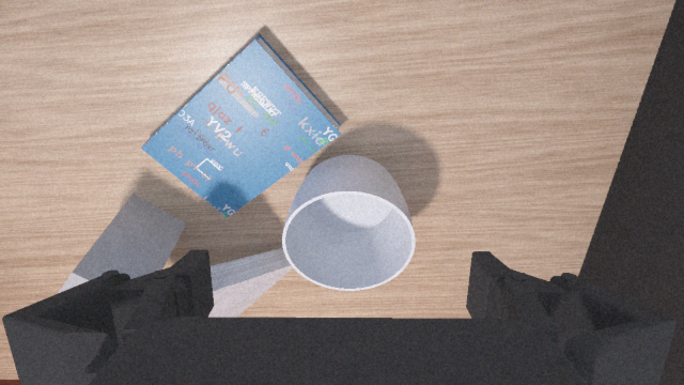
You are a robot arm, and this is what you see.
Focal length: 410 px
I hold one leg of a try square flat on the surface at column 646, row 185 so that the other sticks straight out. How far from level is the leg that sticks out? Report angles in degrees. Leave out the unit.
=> 0
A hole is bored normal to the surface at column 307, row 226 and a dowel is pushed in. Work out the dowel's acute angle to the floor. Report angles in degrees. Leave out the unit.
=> 11
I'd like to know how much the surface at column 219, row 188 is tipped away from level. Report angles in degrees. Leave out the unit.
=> 0
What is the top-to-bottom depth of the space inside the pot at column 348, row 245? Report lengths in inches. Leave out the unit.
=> 3.5
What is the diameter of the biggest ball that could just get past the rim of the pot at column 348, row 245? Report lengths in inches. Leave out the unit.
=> 5.3
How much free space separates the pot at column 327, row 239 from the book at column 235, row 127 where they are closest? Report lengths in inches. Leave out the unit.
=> 0.6
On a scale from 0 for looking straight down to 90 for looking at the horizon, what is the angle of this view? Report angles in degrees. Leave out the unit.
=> 35
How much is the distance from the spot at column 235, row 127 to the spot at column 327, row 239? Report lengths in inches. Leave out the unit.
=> 7.2
